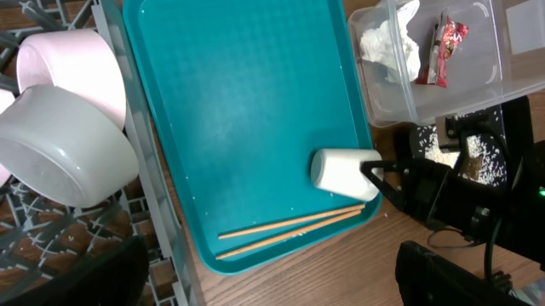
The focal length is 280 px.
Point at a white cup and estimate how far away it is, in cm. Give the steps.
Pixel: (337, 177)
Opposite edges: (345, 195), (346, 150)
Size in the image = √((346 - 345)² + (195 - 150)²) = 45 px
True size ≈ 6.3 cm
Depth = focal length · true size / size in the image = 280 · 6.3 / 45 = 39.2 cm
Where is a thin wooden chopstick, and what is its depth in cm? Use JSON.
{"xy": [345, 216], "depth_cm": 45.1}
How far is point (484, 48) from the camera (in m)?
0.51
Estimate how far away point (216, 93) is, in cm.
38.7
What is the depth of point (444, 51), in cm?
45.5
